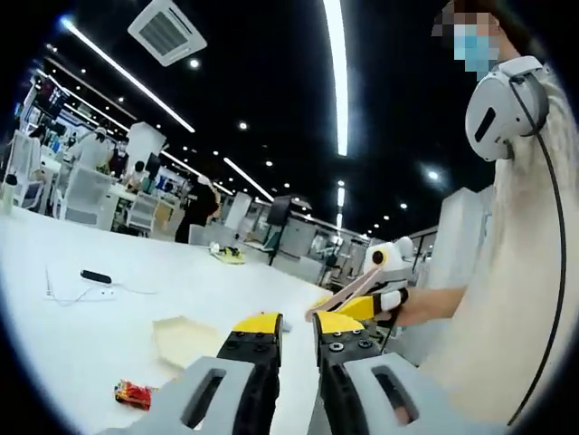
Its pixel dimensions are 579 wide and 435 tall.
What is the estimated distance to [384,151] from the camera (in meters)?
2.742

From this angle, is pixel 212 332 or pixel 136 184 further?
pixel 136 184

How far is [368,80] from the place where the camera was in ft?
5.168

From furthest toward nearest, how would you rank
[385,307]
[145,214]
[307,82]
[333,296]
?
1. [145,214]
2. [307,82]
3. [333,296]
4. [385,307]

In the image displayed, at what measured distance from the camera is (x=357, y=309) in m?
0.185

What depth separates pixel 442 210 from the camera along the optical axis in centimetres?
253.4

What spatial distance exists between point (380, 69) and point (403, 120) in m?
0.824

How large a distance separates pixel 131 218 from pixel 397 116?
3.963 metres

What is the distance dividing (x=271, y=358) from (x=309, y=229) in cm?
556.3

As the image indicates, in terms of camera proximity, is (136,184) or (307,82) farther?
(136,184)

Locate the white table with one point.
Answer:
(63, 335)

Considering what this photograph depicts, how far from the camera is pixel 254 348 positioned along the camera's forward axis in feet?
0.216

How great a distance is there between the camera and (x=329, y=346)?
0.067 meters

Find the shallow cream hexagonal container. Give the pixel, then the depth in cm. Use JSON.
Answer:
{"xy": [188, 337], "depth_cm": 37.9}

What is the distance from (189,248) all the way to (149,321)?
0.996 metres

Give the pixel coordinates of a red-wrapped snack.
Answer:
(134, 393)

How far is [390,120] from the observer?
6.734 ft

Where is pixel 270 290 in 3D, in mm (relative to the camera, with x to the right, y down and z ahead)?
(-149, 425, 1131)

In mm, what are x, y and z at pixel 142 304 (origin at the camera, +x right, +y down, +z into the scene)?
(-446, 244, 391)

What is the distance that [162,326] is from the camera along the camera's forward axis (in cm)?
34.6
